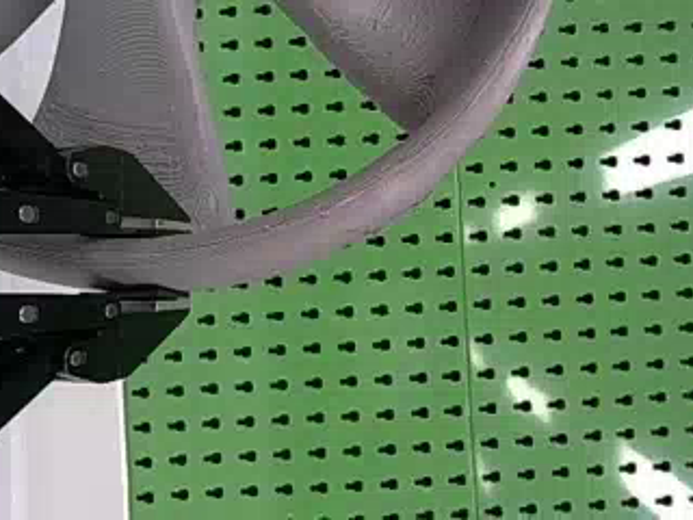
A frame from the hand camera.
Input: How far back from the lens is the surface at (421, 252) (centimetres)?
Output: The surface at (421, 252) sits 62.5cm from the camera.
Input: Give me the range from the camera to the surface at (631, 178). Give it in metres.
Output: The surface at (631, 178) lies at roughly 0.605m from the camera.
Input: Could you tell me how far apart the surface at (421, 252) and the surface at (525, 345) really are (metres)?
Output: Measured in 3D, the distance from the surface at (421, 252) to the surface at (525, 345) is 0.188m.
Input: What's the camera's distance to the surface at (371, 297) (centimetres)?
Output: Seen from the camera, the surface at (371, 297) lies at a depth of 62.9cm.
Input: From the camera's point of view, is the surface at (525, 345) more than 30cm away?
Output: Yes
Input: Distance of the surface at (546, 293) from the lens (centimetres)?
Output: The camera is separated from the surface at (546, 293) by 61.4cm.
